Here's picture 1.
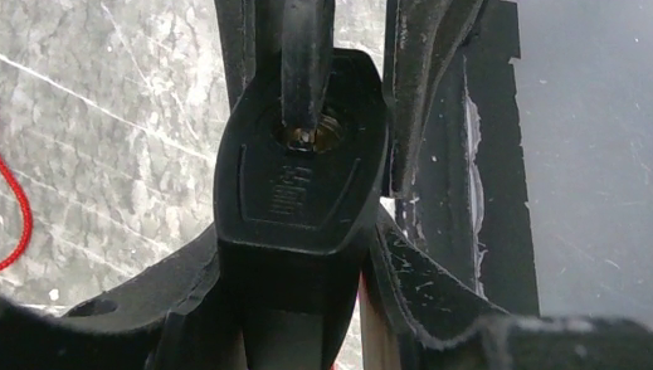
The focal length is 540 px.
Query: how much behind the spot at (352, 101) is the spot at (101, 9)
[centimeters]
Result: 36.5 cm
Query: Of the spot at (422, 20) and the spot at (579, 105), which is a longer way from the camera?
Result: the spot at (579, 105)
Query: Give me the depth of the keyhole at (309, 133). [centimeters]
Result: 9.0 cm
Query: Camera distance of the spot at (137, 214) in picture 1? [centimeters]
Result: 42.4 cm
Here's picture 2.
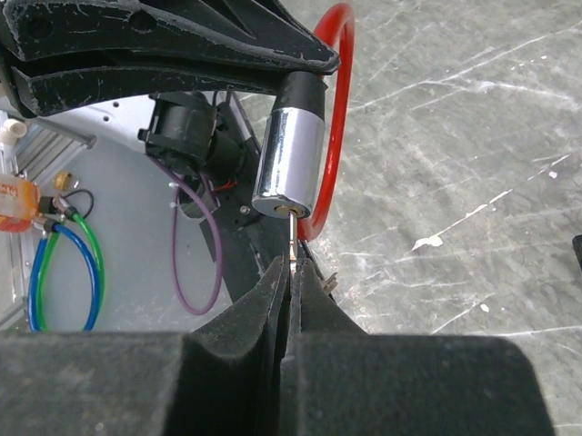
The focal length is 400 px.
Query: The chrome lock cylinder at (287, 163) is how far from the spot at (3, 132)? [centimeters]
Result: 97.1 cm
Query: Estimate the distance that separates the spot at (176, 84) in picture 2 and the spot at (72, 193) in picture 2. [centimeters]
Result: 67.4 cm
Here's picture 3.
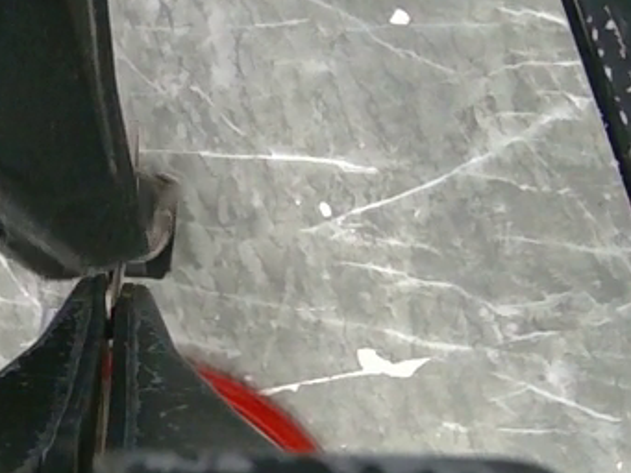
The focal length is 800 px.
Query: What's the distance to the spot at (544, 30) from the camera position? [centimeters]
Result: 40.6 cm
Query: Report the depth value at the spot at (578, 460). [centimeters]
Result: 37.9 cm
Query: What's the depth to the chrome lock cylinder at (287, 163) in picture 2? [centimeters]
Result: 15.3 cm
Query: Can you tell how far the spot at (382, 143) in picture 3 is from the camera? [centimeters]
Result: 42.2 cm
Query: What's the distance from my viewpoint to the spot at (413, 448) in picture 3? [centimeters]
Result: 39.9 cm
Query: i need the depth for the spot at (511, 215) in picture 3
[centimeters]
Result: 40.0 cm
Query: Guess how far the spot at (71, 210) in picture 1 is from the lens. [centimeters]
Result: 41.6 cm
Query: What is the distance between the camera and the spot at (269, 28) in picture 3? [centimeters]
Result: 44.9 cm
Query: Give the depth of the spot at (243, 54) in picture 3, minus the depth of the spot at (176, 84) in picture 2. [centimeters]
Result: 27.8 cm
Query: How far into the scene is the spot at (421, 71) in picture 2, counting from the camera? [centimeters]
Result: 45.7 cm
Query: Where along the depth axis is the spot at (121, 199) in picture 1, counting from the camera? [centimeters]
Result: 42.5 cm
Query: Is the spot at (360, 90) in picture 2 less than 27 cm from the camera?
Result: no
